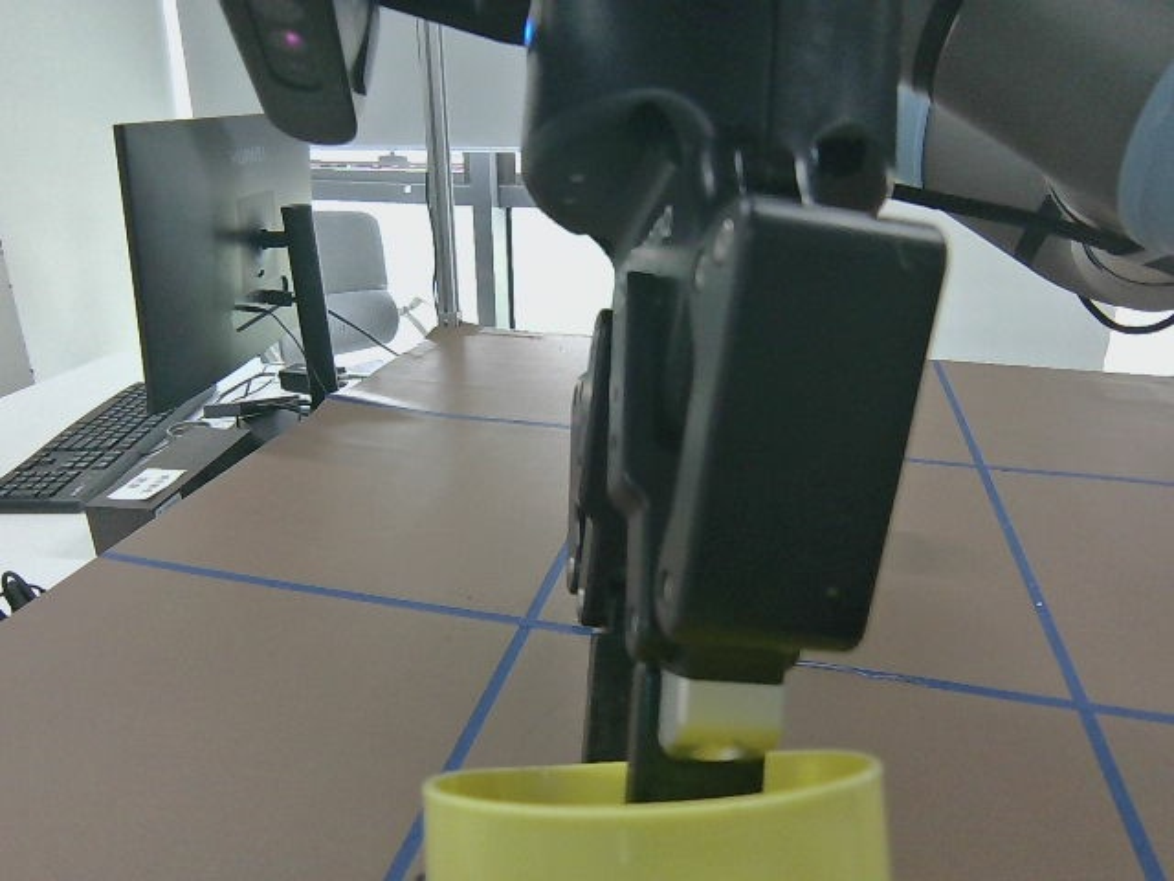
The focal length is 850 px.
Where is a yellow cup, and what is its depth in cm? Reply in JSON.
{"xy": [510, 825], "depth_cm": 11.8}
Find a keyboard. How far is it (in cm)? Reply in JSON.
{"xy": [107, 441], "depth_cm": 111.5}
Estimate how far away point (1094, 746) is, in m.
0.553
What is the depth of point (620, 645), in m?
0.200
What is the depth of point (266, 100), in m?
0.192
